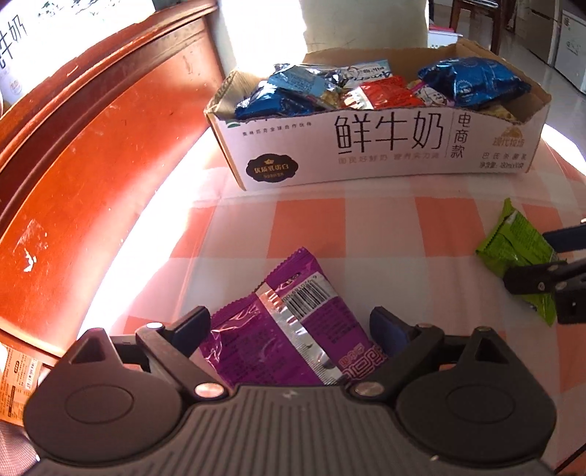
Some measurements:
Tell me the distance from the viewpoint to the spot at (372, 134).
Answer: 178 millimeters.
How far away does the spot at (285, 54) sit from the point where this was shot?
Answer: 326 millimeters.
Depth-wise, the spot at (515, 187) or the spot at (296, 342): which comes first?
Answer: The spot at (296, 342).
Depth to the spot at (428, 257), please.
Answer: 170 millimeters.
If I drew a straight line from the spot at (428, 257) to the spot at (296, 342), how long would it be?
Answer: 109 millimeters.
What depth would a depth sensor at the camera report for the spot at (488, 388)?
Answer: 49 millimeters.
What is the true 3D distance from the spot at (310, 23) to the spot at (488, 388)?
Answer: 409 millimeters.
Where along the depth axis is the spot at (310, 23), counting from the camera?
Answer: 277 millimeters.
